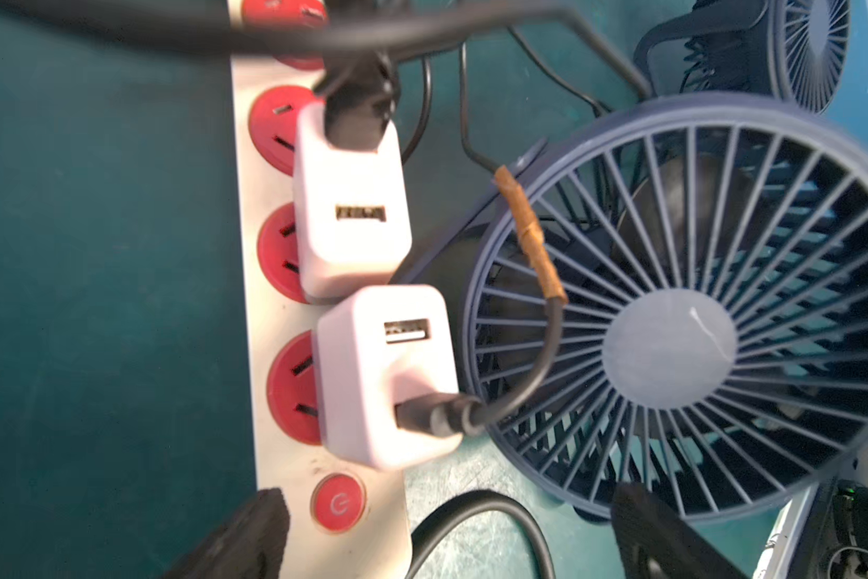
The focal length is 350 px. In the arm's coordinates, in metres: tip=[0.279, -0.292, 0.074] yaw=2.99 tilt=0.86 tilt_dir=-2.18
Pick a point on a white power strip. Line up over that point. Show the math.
White power strip: at (367, 549)
Going straight down, the gripper lands at: (386, 442)
Gap right in the picture ≈ -0.012 m
Gap up in the picture ≈ -0.026 m
Picture right, in the arm's axes = (cos(yaw), sin(yaw)) = (cos(2.99), sin(2.99)) = (-0.989, 0.151)
Picture up, in the arm's axes = (-sin(yaw), cos(yaw)) = (-0.151, -0.989)
Move = gap right * picture right + gap up * picture up = -0.012 * (-0.989, 0.151) + (-0.026) * (-0.151, -0.989) = (0.016, 0.024) m
Target = tip + move = (0.279, -0.292) + (0.016, 0.024) = (0.295, -0.268) m
Distance to move = sqrt(0.016^2 + 0.024^2) = 0.029 m
Lined up before moving (within 0.02 m)? 0.029 >= 0.02, so no
